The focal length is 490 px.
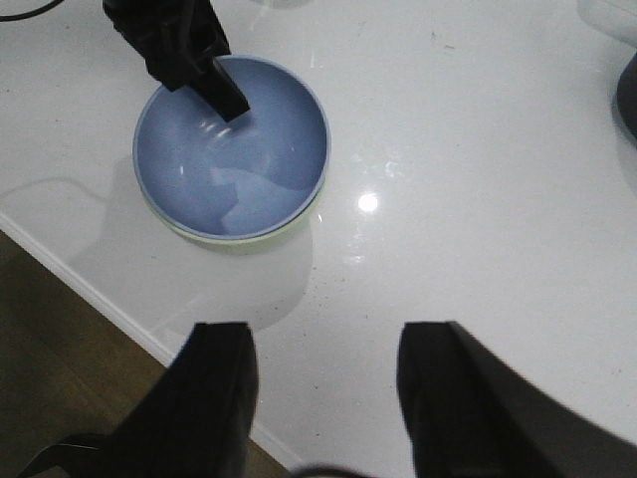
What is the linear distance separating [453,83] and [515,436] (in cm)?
45.0

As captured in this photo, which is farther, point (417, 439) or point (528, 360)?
point (528, 360)

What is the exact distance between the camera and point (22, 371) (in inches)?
41.02

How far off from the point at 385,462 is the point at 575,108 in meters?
0.36

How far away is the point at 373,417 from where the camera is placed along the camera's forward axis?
1.065 ft

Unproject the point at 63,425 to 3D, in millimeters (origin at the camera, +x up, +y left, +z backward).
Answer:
(-398, 506, -993)

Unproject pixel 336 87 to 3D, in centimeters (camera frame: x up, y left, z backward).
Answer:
(13.4, -2.1, -46.8)

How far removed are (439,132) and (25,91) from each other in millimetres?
379

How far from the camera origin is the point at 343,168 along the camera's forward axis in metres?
0.42

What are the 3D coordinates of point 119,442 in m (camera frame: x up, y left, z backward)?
(-0.032, 0.029, -0.074)

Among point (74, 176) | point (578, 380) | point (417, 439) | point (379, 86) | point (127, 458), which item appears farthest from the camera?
point (379, 86)

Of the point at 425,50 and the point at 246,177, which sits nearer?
the point at 246,177

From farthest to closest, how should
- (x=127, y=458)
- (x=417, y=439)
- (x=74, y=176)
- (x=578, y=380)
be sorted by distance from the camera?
(x=74, y=176), (x=578, y=380), (x=417, y=439), (x=127, y=458)

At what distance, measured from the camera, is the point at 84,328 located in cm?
109.0

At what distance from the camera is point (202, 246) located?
0.36 metres

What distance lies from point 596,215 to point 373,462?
0.878 ft

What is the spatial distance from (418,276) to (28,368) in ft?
3.26

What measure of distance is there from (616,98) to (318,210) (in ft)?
1.03

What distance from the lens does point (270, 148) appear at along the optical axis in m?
0.39

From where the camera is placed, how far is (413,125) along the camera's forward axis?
0.45 m

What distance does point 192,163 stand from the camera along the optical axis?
37.6 cm

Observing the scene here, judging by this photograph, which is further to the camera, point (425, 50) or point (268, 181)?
point (425, 50)

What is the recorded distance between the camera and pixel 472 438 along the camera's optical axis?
0.08 m
